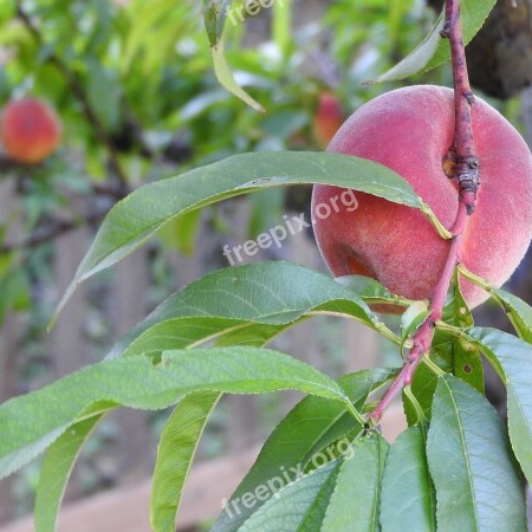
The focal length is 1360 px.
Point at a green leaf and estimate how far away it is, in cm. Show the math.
Pixel: (229, 185)
Endpoints: (98, 231), (396, 174)
Size in the image = √((396 - 98)² + (231 - 174)²) = 303 px
True size ≈ 8.8 cm
Depth = focal length · true size / size in the image = 1360 · 8.8 / 303 = 39.5 cm
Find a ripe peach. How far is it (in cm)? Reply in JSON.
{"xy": [420, 163], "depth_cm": 41.7}
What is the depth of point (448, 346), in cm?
41.2
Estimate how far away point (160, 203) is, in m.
0.398
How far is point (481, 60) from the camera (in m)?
0.539
